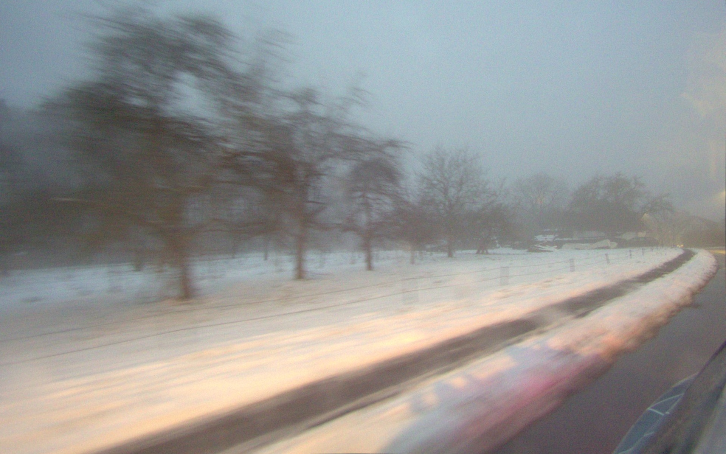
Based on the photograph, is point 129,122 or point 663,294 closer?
point 663,294

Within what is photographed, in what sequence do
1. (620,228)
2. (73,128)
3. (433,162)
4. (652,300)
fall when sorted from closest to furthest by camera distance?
(652,300) < (73,128) < (433,162) < (620,228)

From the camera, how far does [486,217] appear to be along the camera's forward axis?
101 ft

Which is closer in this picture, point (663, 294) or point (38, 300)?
point (663, 294)

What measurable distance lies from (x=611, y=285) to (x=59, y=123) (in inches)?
491

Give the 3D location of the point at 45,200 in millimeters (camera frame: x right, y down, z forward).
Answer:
(-7563, -524, 9084)

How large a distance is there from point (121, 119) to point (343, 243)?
5.97 metres

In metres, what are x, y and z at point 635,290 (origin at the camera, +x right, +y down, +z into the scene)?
(5.98, 1.41, 8.08)

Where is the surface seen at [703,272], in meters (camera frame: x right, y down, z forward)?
(10.83, 1.49, 11.76)

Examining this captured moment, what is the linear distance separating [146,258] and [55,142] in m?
4.81

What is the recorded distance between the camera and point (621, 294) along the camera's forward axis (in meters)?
7.71

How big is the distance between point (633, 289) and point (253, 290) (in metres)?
9.97

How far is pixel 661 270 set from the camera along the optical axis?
479 inches

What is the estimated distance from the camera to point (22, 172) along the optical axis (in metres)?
9.24

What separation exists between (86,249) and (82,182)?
2254mm

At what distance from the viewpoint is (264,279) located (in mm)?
15421

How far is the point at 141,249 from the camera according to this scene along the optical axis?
7.63 meters

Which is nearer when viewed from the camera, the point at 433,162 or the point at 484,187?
the point at 484,187

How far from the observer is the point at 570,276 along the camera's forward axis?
9.30m

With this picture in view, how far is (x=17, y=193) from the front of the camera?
9.37 meters

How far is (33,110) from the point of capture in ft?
27.9

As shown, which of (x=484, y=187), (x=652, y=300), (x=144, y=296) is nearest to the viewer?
(x=652, y=300)

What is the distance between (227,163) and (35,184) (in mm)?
4695
